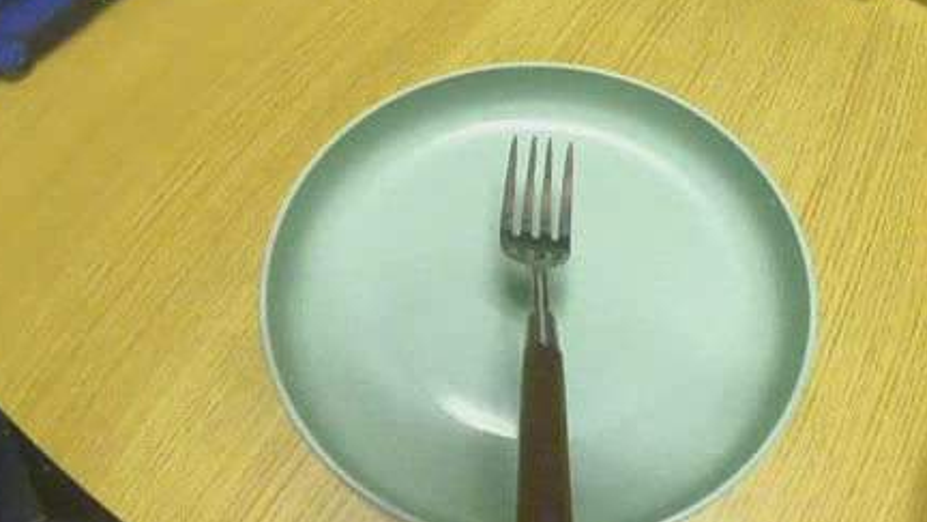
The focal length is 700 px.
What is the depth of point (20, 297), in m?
0.27
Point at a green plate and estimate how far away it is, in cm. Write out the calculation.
Location: (389, 351)
Edge pixels: (261, 321), (812, 289)
Span in the image = √((812 − 261)² + (321 − 289)²) = 552 px
Actual span ≈ 20.7 cm
Distance from the camera = focal length × actual span ÷ span in the image = 700 × 20.7 ÷ 552 = 26.2 cm
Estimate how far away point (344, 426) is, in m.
0.24
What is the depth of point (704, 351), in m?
0.26
